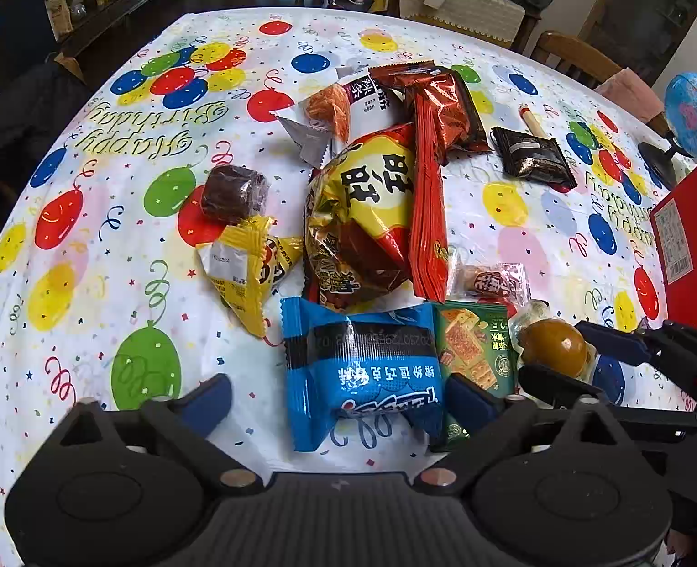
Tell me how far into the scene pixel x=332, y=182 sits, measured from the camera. 14.9 cm
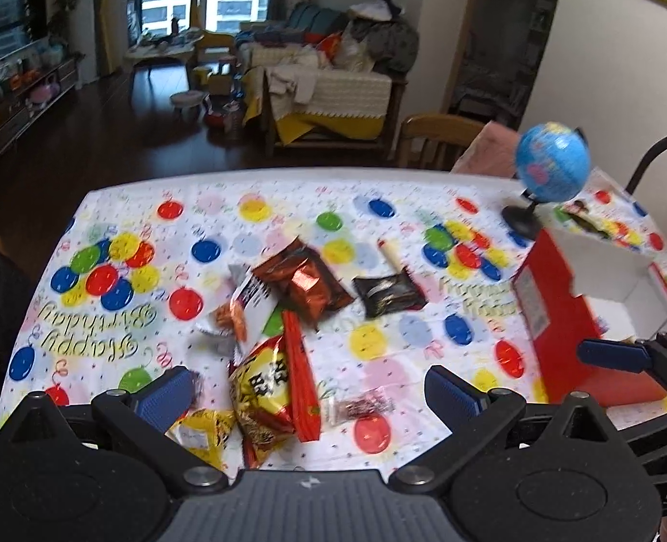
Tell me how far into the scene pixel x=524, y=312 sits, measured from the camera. 44.2 cm
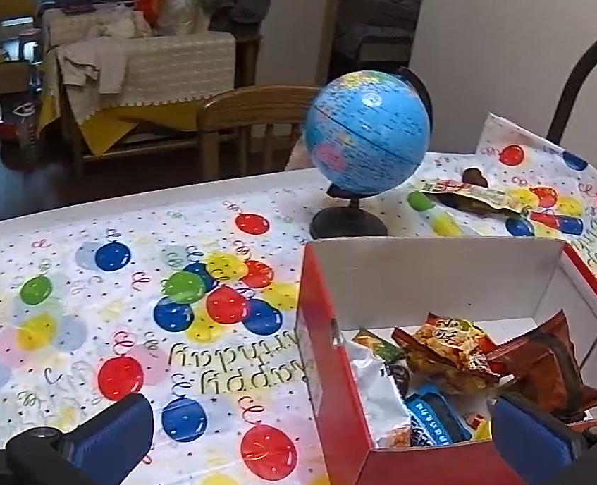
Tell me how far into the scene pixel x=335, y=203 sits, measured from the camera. 72.0 cm
